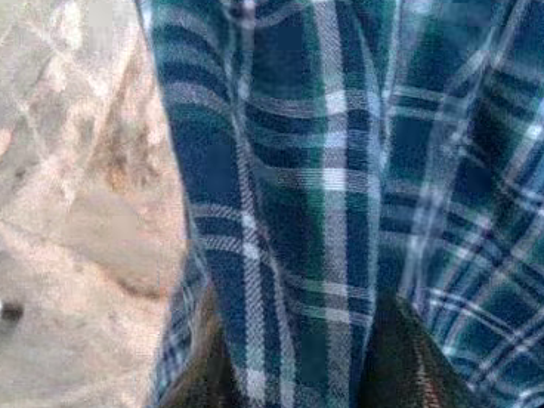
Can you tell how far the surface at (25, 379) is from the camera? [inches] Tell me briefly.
Looking through the camera, the surface at (25, 379) is about 33.7 inches away.
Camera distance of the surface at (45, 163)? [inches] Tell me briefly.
In camera coordinates, the surface at (45, 163) has a depth of 44.2 inches.
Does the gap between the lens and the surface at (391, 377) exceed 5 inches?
No
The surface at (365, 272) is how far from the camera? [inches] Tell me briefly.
The surface at (365, 272) has a depth from the camera of 2.8 inches.
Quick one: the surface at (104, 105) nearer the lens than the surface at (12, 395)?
No
